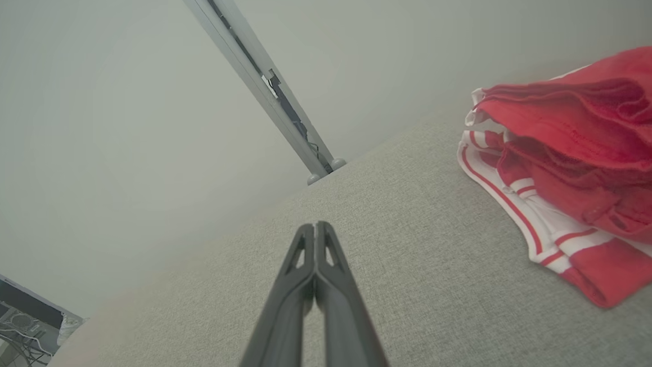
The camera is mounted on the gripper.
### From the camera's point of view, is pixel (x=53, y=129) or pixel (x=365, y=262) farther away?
pixel (x=53, y=129)

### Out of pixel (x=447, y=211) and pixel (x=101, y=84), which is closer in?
pixel (x=447, y=211)

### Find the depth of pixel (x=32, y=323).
about 109.8 cm

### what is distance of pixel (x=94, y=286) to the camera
about 81.9 cm

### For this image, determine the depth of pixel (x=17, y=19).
about 50.6 cm

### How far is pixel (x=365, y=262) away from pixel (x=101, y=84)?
about 68.3 cm

